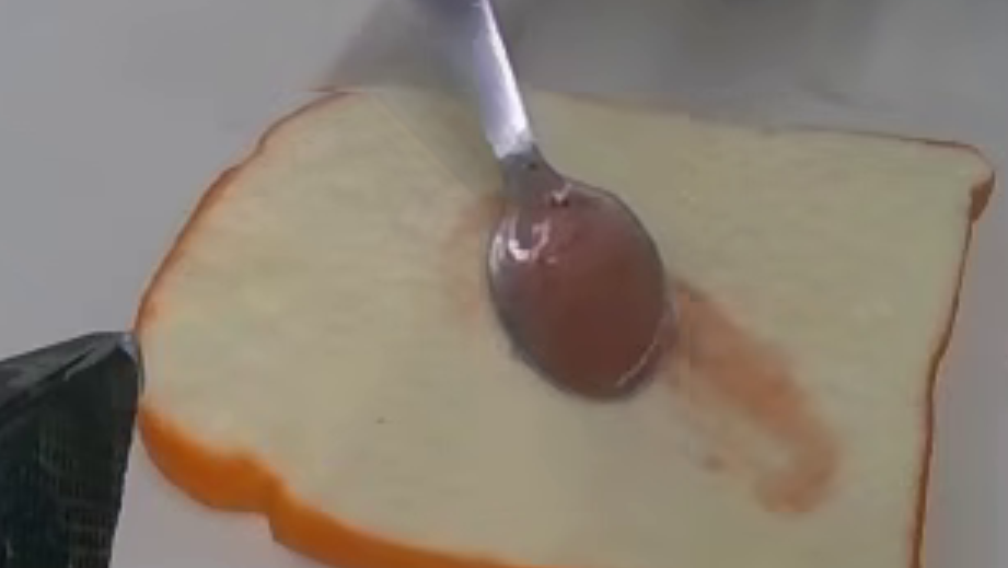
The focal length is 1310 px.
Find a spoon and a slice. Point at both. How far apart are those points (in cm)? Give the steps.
Spoon: at (579, 280), depth ≈ 21.9 cm
Slice: at (730, 513), depth ≈ 20.0 cm
Difference across the image ≈ 4.2 cm
Depth difference = 21.9 - 20.0 = 1.9 cm
Distance = sqrt(difference across the image^2 + depth difference^2) = sqrt(4.2^2 + 1.9^2) = 4.6 cm
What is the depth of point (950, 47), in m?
0.277
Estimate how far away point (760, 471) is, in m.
0.205
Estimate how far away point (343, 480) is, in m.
0.214
